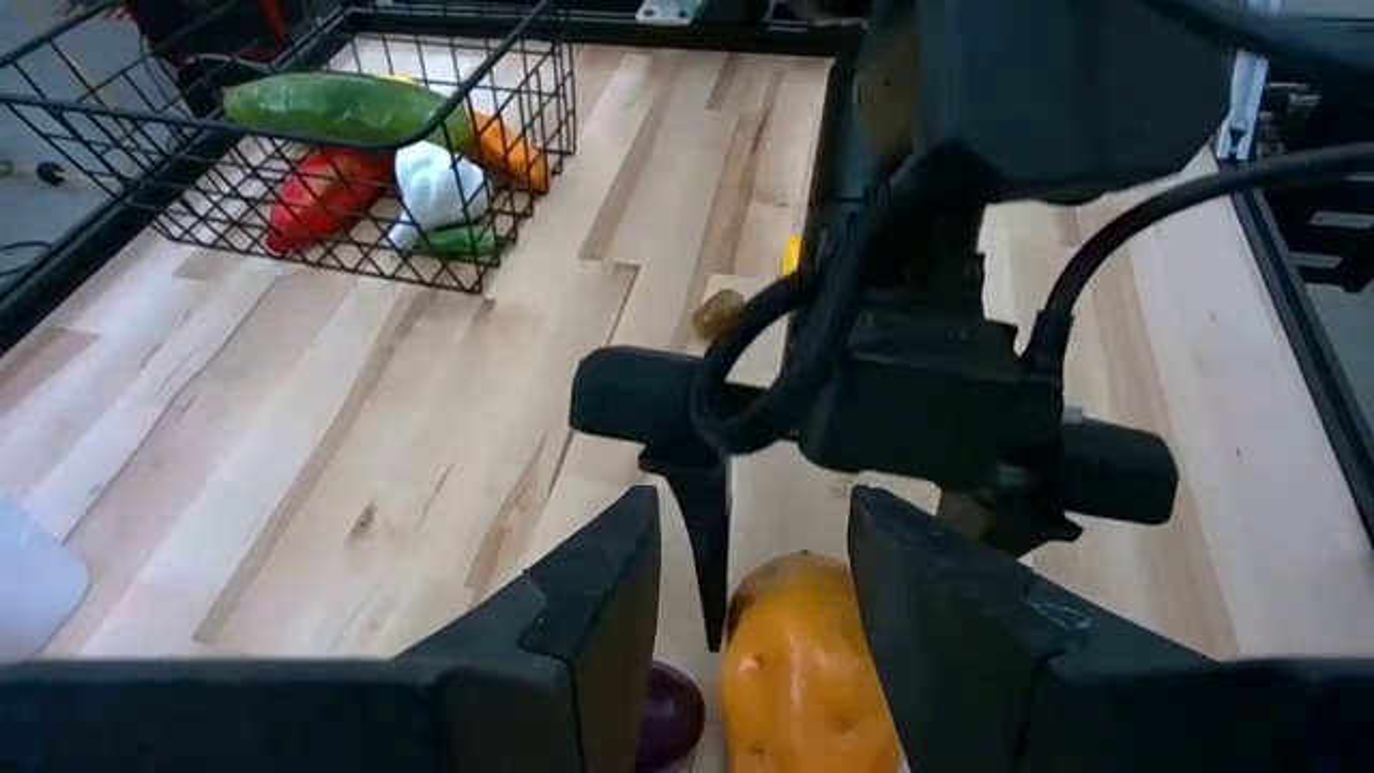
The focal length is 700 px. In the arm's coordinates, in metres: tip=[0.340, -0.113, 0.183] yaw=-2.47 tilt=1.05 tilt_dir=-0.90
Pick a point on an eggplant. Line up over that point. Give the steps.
Eggplant: at (675, 709)
Going straight down, the gripper lands at: (728, 750)
Offset right in the image ≈ -0.018 m
Offset up in the image ≈ 0.016 m
Image right, in the arm's axes = (cos(yaw), sin(yaw)) = (cos(-2.47), sin(-2.47)) = (-0.783, -0.622)
Image up, in the arm's axes = (-sin(yaw), cos(yaw)) = (0.622, -0.783)
Move = offset right * image right + offset up * image up = -0.018 * (-0.783, -0.622) + 0.016 * (0.622, -0.783) = (0.024, -0.001) m
Goal = tip + move = (0.340, -0.113) + (0.024, -0.001) = (0.364, -0.114) m
Length of the move = sqrt(0.024^2 + (-0.001)^2) = 0.024 m
Lined up before the move (within 0.02 m)? 0.024 >= 0.02, so no
